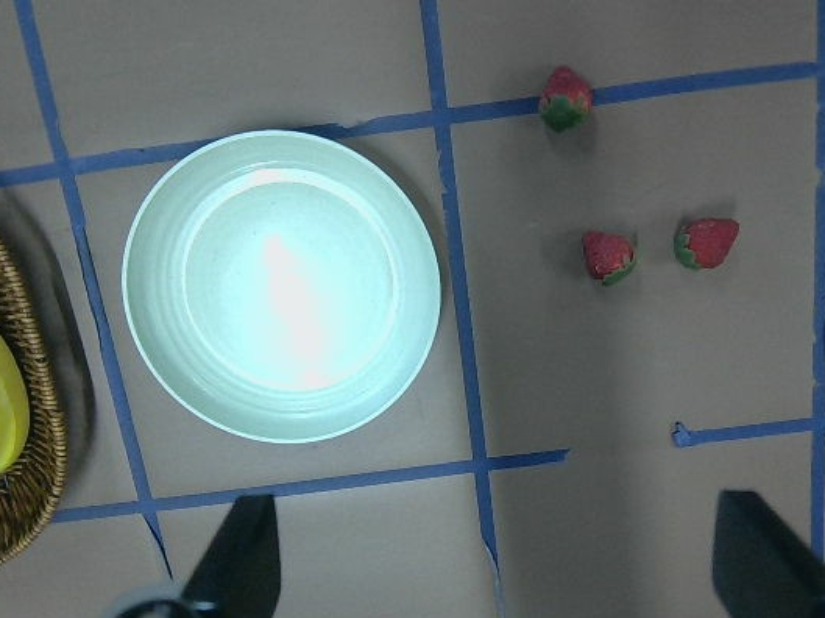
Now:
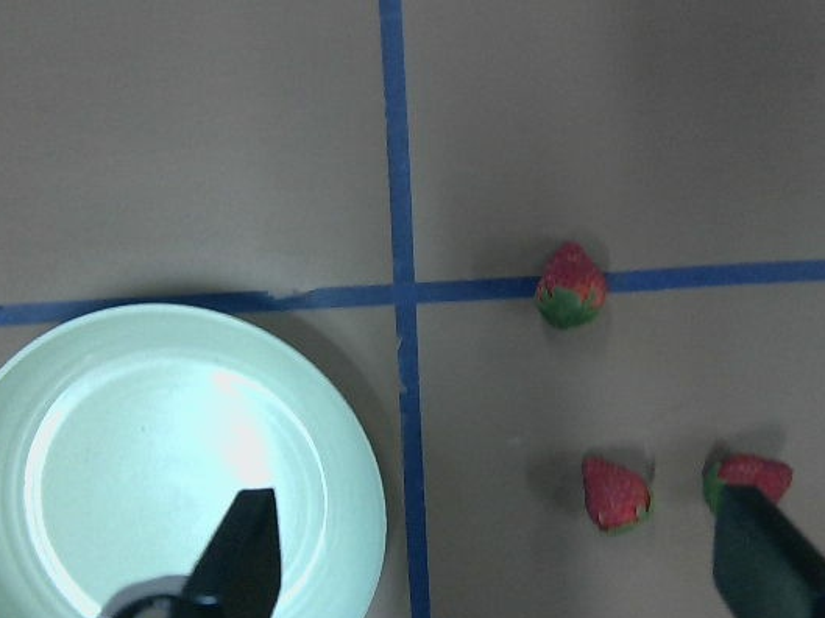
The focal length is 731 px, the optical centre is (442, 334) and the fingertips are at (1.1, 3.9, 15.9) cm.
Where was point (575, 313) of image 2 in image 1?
[569, 114]
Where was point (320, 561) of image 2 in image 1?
[392, 323]
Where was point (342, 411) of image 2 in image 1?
[404, 206]
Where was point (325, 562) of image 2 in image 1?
[395, 323]
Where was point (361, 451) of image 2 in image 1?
[419, 237]
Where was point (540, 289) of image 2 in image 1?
[542, 100]
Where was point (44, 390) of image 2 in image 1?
[182, 207]
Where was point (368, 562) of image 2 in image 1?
[428, 320]
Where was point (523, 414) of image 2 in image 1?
[536, 203]
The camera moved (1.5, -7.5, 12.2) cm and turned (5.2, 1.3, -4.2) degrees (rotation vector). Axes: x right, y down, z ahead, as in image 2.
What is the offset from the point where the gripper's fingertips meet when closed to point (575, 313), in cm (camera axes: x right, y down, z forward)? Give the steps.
In image 1: (569, 114)
Lens distortion: small
Without the rotation = (569, 114) rotated by (-5.2, -1.3, 4.2) degrees = (562, 194)
Shift in y = 194 - 313 = -119 px
Pixels from centre = 194 - 334 = -140 px
Depth = (focal length * move down - pixels from centre * move ahead) / shift = (731 * (-7.5) - (-140) * 12.2) / (-119) = (-5482.5 - (-1708)) / (-119) = -3774.5 / (-119) = 31.7 cm
Right of the camera = (x - centre x) * depth / focal length = (575 - 442) * 31.7 / 731 = 5.8 cm
Down from the camera = (y - centre y) * depth / focal length = (313 - 334) * 31.7 / 731 = -0.9 cm
Offset = (right, down, depth) - fingertips = (5.8, -0.9, 31.7) - (1.1, 3.9, 15.9) = (4.7, -4.8, 15.8) cm
Is that point where the fingertips would close? no
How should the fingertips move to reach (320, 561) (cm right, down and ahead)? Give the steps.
In image 1: (392, 323)
Lens distortion: small
Without the rotation = (392, 323) rotated by (-5.2, -1.3, 4.2) degrees = (374, 385)
Shift in y = 385 - 561 = -176 px
Pixels from centre = 385 - 334 = 51 px
Depth = (focal length * move down - pixels from centre * move ahead) / shift = (731 * (-7.5) - 51 * 12.2) / (-176) = (-5482.5 - 622.2) / (-176) = -6104.7 / (-176) = 34.7 cm
Right of the camera = (x - centre x) * depth / focal length = (320 - 442) * 34.7 / 731 = -5.8 cm
Down from the camera = (y - centre y) * depth / focal length = (561 - 334) * 34.7 / 731 = 10.8 cm
Offset = (right, down, depth) - fingertips = (-5.8, 10.8, 34.7) - (1.1, 3.9, 15.9) = (-6.9, 6.9, 18.8) cm
Is that point where the fingertips would close? no
